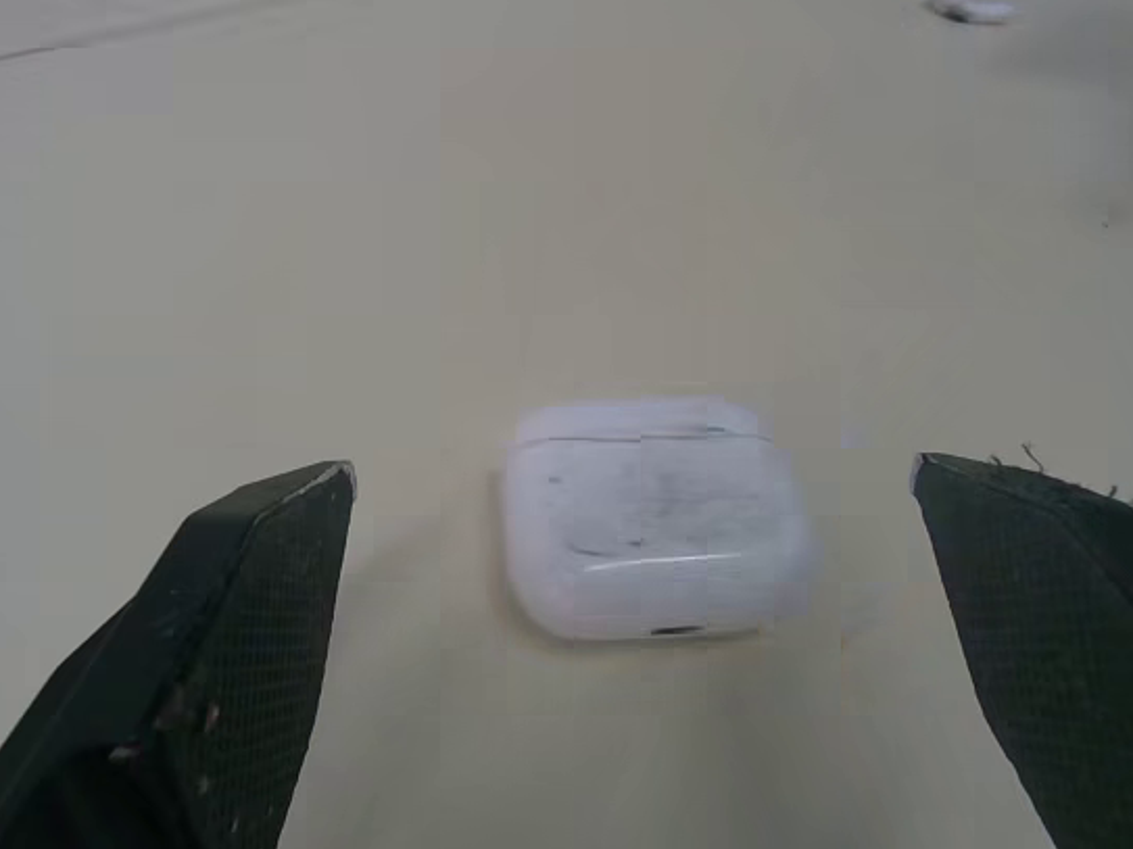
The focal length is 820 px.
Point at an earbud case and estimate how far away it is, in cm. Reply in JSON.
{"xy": [654, 518], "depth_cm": 13.2}
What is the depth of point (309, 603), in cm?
8.2
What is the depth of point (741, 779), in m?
0.111
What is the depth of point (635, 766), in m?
0.113
